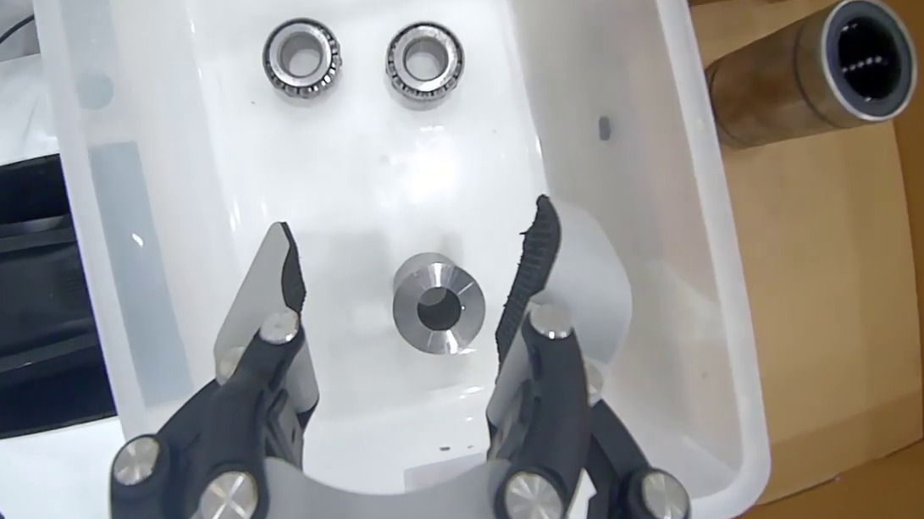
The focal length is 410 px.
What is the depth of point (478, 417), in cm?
21.5
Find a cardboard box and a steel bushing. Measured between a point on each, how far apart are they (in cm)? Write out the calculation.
Cardboard box: pixel (829, 386), depth ≈ 21.1 cm
Steel bushing: pixel (301, 57), depth ≈ 20.0 cm
Difference across the image ≈ 34.5 cm
Depth difference = 21.1 − 20.0 = 1.1 cm
Straight-line distance = √(difference across the image² + depth difference²) = √(34.5² + 1.1²) = 34.5 cm
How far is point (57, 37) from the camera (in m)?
0.118
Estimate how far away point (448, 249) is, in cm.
21.3
